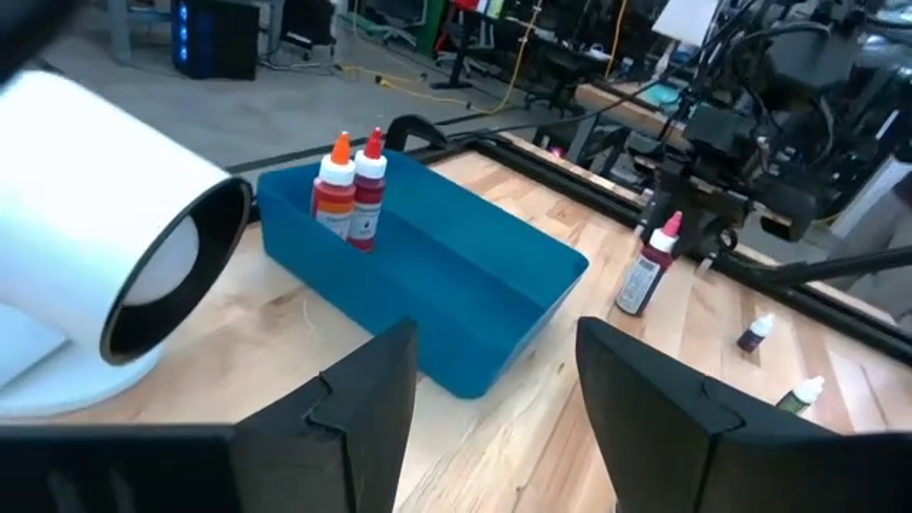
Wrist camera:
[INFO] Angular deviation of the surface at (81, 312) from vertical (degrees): 11
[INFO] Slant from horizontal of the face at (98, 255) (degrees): 56
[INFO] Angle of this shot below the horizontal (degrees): 31
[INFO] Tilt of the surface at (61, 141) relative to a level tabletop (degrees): 44
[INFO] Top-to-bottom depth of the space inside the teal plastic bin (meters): 0.06
